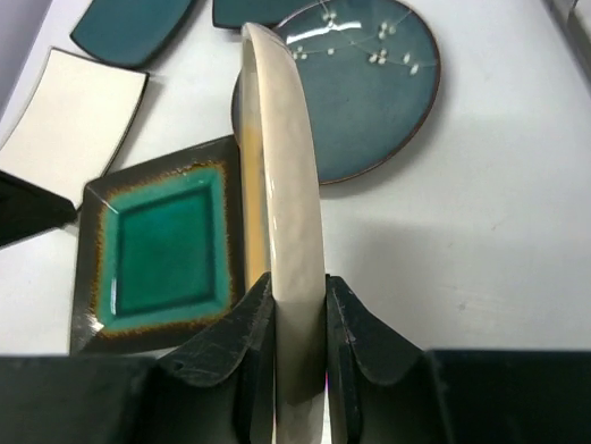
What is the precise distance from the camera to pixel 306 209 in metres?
0.118

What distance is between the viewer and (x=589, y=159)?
344 millimetres

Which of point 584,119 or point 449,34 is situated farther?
point 449,34

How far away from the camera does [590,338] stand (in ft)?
1.010

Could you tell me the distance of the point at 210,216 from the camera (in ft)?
1.480

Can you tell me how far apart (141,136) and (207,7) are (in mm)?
187

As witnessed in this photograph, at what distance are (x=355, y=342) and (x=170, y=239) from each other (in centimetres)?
40.4

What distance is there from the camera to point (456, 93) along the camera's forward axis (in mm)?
403

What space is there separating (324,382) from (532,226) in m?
0.287

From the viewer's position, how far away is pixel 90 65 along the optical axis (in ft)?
1.997

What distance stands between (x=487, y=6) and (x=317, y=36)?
0.551 feet

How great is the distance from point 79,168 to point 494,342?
50.3 centimetres

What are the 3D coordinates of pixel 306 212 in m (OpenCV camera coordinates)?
(0.003, -0.002, 0.118)

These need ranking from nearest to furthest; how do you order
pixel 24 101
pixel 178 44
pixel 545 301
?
pixel 545 301, pixel 178 44, pixel 24 101

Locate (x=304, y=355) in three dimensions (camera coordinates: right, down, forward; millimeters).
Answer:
(2, 35, 116)

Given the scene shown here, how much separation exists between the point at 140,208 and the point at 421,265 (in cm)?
30.4

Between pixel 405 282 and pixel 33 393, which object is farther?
pixel 405 282

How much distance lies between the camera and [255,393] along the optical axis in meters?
0.074

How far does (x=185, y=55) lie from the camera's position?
55.5 cm

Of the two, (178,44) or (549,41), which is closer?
(549,41)

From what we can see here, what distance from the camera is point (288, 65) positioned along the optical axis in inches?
5.20

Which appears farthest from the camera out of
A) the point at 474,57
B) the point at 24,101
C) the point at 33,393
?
the point at 24,101

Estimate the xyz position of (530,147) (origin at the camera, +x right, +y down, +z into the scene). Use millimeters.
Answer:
(194, -62, 364)
